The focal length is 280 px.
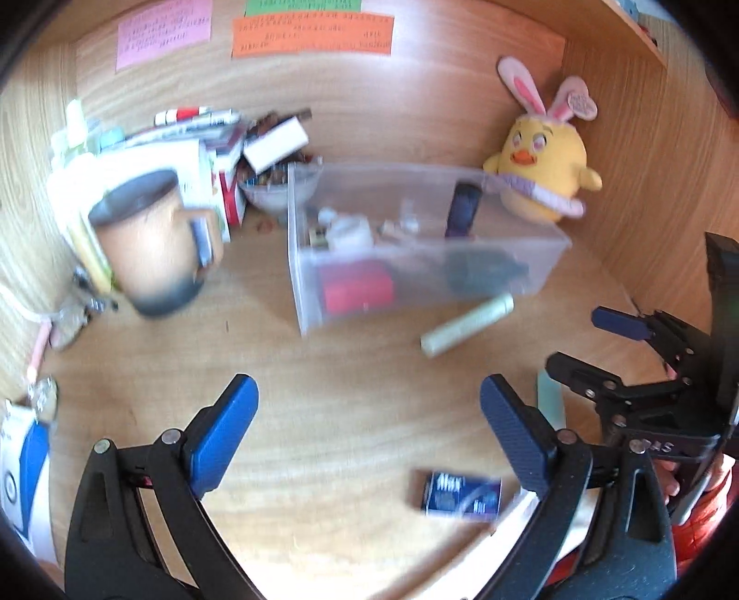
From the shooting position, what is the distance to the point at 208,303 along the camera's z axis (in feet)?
0.76

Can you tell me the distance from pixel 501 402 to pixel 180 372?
21.7cm

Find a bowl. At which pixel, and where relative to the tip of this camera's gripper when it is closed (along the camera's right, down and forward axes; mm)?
(277, 189), offset (-101, -155, 156)

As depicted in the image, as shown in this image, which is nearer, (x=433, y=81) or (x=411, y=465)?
(x=411, y=465)

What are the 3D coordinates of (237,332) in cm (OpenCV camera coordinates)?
(-10.9, 2.8, 21.5)

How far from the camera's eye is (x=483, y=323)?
0.23 m

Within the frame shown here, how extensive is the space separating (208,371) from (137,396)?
0.07 m

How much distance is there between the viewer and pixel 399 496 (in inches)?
5.51

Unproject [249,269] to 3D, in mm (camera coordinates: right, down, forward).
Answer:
(-122, -29, 269)

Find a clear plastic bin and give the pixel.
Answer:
[550, 259]

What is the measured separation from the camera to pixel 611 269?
1.069ft

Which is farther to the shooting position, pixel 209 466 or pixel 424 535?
pixel 424 535

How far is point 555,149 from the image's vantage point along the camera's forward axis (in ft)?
0.95

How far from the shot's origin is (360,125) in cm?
35.1

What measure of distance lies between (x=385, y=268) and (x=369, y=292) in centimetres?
2.6

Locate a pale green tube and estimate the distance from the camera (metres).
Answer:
(467, 326), 0.221 metres

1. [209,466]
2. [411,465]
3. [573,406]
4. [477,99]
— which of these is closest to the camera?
[209,466]

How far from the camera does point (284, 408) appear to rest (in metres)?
0.18

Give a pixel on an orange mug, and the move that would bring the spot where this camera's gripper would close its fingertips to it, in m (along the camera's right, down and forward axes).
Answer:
(148, 240), offset (-0.165, -0.078, 0.031)

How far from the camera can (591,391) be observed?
115 mm

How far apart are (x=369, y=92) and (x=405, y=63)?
69 millimetres

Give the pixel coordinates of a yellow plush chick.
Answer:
[545, 171]

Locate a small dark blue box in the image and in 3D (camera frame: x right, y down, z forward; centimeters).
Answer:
(462,496), at (5.6, 11.9, 13.3)
